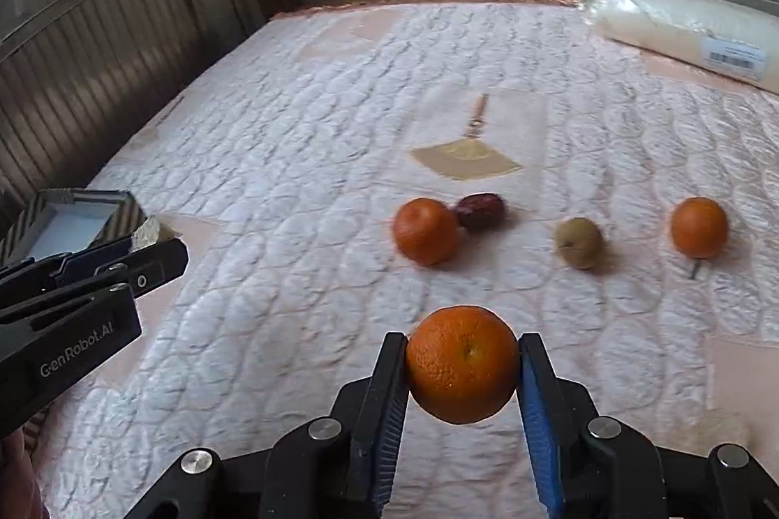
> If the dark red date were pushed toward the left edge of the photo, would it get horizontally farther from the long wrapped white radish?
Yes.
> Which way should the wrist shift in the image, right or left, to go from hovering above the long wrapped white radish to hovering above the orange at (x=425, y=231)?
Left.
> On a mirror-reversed display of this view, which side of the orange at (x=425, y=231) would the brownish small fruit at (x=579, y=243) show up on, right or left?
Left.
